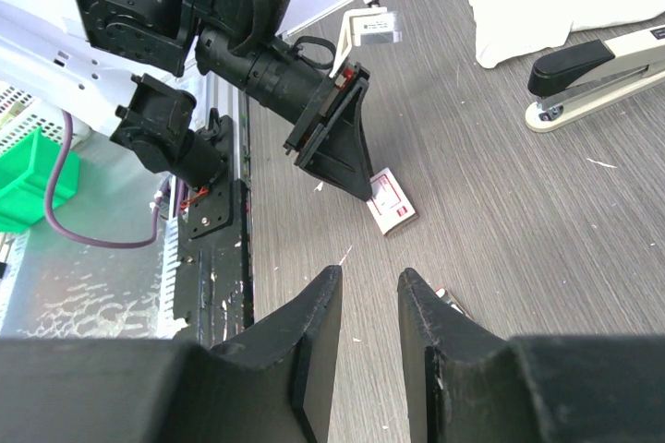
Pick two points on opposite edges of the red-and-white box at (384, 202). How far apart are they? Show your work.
True size ~ 3.7 cm
Edge pixels: (371, 211), (402, 192)
Size in pixels = sqrt((402 - 371)**2 + (211 - 192)**2) = 36 px
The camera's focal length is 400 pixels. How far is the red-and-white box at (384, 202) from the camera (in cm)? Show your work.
Depth = focal length * true size / size in pixels = 400 * 3.7 / 36 = 41.1 cm
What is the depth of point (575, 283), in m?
0.32
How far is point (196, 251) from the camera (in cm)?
50.9
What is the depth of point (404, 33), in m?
0.53
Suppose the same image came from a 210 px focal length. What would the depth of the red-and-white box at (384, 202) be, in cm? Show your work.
Depth = focal length * true size / size in pixels = 210 * 3.7 / 36 = 21.6 cm
